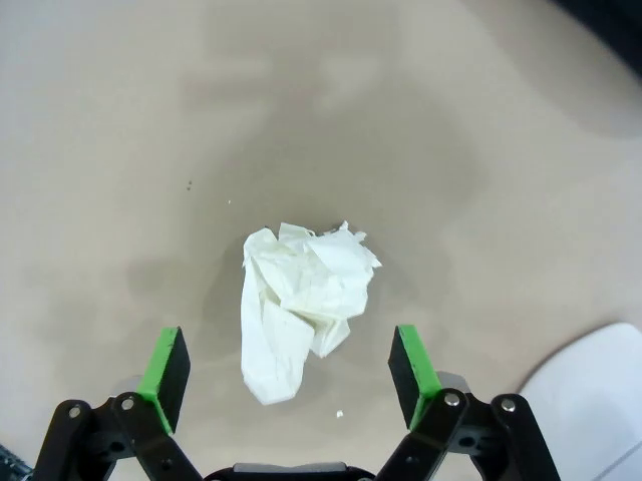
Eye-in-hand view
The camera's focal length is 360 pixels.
<question>The spot at pixel 361,96 to the crumpled paper wad @ 302,302, how far?</question>
<answer>In the real scene, the spot at pixel 361,96 and the crumpled paper wad @ 302,302 are separated by 3.2 inches, point to point.</answer>
<question>What's the distance to the crumpled paper wad @ 302,302 from the camera position?</question>
<answer>In this image, the depth of the crumpled paper wad @ 302,302 is roughly 5.1 inches.</answer>
<question>Given 9 inches, is the spot at pixel 50,148 nearer the camera than that?</question>
<answer>yes</answer>
<question>Which lies at a shorter distance from the camera: the spot at pixel 411,337 or the spot at pixel 556,180?</question>
<answer>Of the spot at pixel 411,337 and the spot at pixel 556,180, the lower depth value goes to the spot at pixel 411,337.</answer>
<question>How far is the spot at pixel 556,180 away from the spot at pixel 50,148?</question>
<answer>The spot at pixel 556,180 and the spot at pixel 50,148 are 9.4 inches apart.</answer>
<question>From this vantage point, how far off is the spot at pixel 300,163?</question>
<answer>The estimated depth of the spot at pixel 300,163 from the camera is 5.6 inches.</answer>
<question>what is distance between the spot at pixel 204,402 and the spot at pixel 411,337</question>
<answer>Going straight from the spot at pixel 204,402 to the spot at pixel 411,337 covers 5.4 inches.</answer>
<question>What is the distance between the camera and the spot at pixel 379,181?</question>
<answer>Relative to the camera, the spot at pixel 379,181 sits at a depth of 5.8 inches.</answer>
